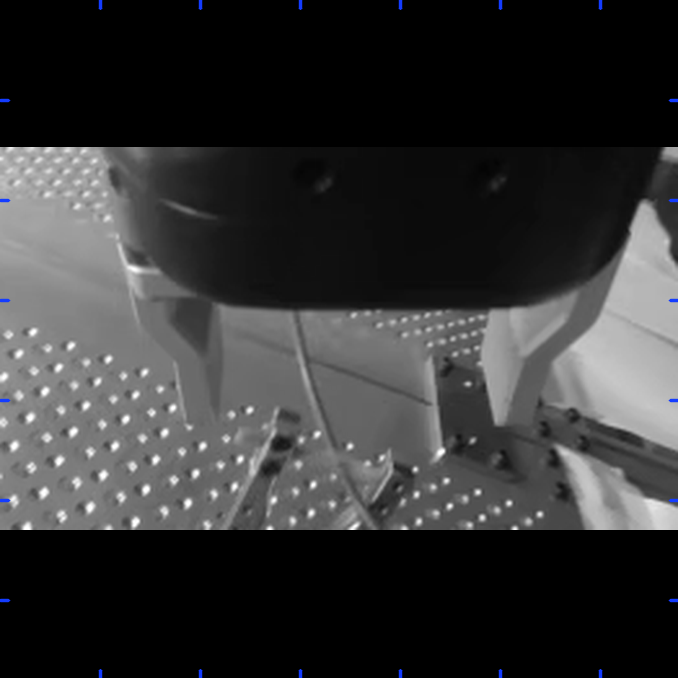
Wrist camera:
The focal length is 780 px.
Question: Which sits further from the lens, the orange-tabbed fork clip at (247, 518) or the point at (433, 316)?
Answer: the point at (433, 316)

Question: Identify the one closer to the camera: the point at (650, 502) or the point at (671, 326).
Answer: the point at (650, 502)

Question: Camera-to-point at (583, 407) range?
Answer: roughly 58.5 cm

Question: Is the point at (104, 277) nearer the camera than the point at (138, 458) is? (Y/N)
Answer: N

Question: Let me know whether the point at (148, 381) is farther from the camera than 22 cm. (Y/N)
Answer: Y

